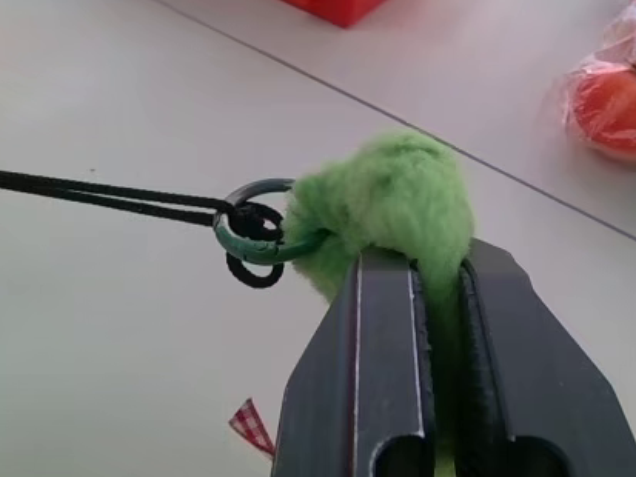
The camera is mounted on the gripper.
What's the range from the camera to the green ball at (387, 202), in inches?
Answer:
Around 3 in
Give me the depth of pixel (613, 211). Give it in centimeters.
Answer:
Around 25 cm
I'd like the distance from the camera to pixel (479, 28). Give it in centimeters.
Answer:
Around 35 cm
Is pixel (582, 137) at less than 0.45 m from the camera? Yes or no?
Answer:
Yes
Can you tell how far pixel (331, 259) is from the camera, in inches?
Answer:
Around 4 in
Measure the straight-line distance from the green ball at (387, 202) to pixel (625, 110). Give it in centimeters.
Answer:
Around 22 cm
